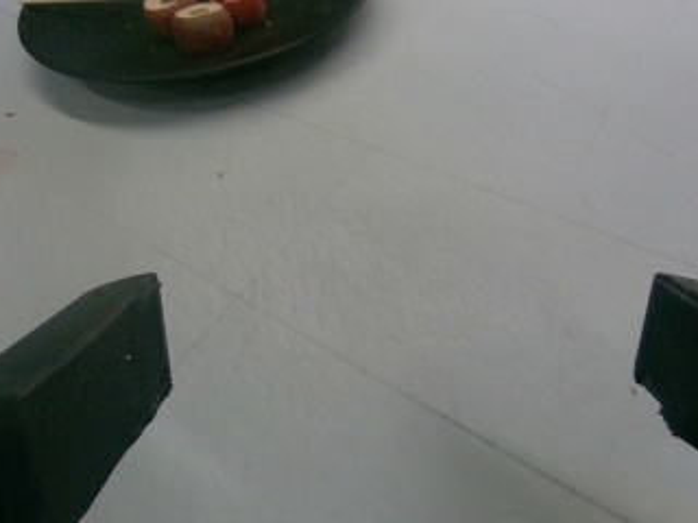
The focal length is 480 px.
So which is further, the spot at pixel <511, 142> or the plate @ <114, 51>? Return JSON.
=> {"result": "plate @ <114, 51>"}
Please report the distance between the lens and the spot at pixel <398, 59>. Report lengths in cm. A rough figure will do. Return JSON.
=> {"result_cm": 26}
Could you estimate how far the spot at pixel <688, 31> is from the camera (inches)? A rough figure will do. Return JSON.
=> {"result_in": 10}
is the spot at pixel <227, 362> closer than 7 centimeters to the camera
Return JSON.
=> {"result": false}
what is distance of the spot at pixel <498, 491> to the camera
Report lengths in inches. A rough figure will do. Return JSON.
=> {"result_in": 5}
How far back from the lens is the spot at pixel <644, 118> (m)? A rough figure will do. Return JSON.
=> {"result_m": 0.21}
